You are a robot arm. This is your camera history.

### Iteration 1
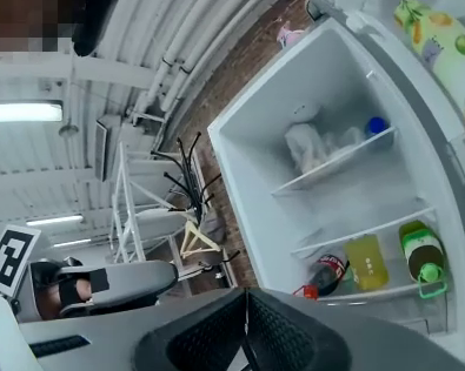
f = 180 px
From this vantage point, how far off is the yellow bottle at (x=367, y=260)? about 38 centimetres
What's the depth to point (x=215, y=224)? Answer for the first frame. about 79 centimetres

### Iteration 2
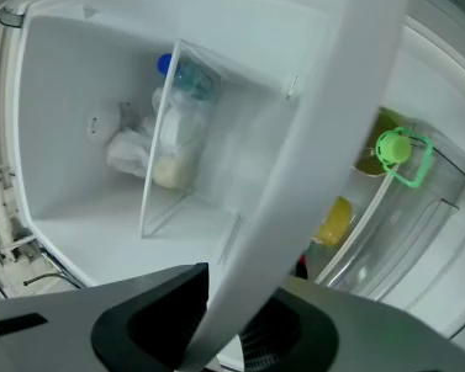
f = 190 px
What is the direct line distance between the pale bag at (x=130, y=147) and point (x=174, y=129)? about 15 centimetres
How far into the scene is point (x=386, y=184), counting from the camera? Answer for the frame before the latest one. about 52 centimetres
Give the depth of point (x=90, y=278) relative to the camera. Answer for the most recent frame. about 27 centimetres
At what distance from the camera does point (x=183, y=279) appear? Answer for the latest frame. about 8 centimetres
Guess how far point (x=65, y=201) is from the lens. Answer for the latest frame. about 37 centimetres
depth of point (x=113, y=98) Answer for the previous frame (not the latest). about 180 centimetres
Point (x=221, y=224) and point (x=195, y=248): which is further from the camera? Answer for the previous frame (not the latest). point (x=195, y=248)
